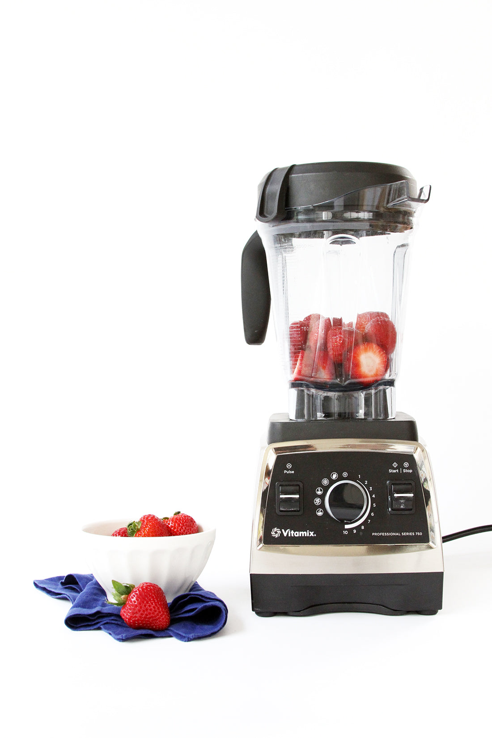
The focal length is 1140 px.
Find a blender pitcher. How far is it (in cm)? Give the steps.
Pixel: (332, 281)
Endpoints: (332, 162), (332, 416)
Apparent span = 416 − 162 = 254 px
Physical span ≈ 26.5 cm
Distance from the camera = focal length × physical span ÷ apparent span = 1140 × 26.5 ÷ 254 = 118.9 cm
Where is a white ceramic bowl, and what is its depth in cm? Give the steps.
Pixel: (146, 557)
Endpoints: (84, 551), (205, 561)
Apparent span = √((205 − 84)² + (561 − 551)²) = 121 px
Physical span ≈ 11.6 cm
Distance from the camera = focal length × physical span ÷ apparent span = 1140 × 11.6 ÷ 121 = 109.3 cm
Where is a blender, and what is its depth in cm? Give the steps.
Pixel: (341, 398)
Endpoints: (330, 162), (348, 608)
Apparent span = √((348 − 330)² + (608 − 162)²) = 446 px
Physical span ≈ 43.9 cm
Distance from the camera = focal length × physical span ÷ apparent span = 1140 × 43.9 ÷ 446 = 112.2 cm
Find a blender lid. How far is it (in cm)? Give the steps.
Pixel: (325, 185)
Endpoints: (259, 196), (409, 172)
Apparent span = √((409 − 259)² + (196 − 172)²) = 152 px
Physical span ≈ 15.0 cm
Distance from the camera = focal length × physical span ÷ apparent span = 1140 × 15.0 ÷ 152 = 112.5 cm
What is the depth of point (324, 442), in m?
1.110
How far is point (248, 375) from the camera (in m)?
1.550
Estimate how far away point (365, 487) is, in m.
1.097
